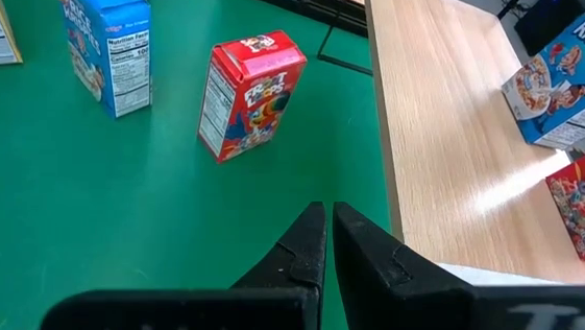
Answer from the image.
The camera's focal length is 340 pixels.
Q: 50 cm — is the surface at (485, 147) closer than that to the camera? (yes/no)
A: Yes.
Q: What's the range from the camera to the surface at (305, 46)?
A: Roughly 50.3 cm.
Q: In this image, which is closer: the surface at (472, 327) or the surface at (542, 225)?
A: The surface at (472, 327).
Q: Is the surface at (240, 166) more than 20 cm from where the picture was taken? (yes/no)
A: Yes.
Q: How far away from the viewer does the surface at (55, 219) sit?
A: Roughly 27.6 cm.
Q: How far is it from the surface at (55, 219) over to the surface at (394, 48)?
A: Roughly 32.2 cm.
Q: depth from camera for the surface at (394, 48)
A: Roughly 30.6 cm.
Q: Please determine how far apart the surface at (472, 327) and the surface at (542, 225) are.
A: Roughly 26.7 cm.
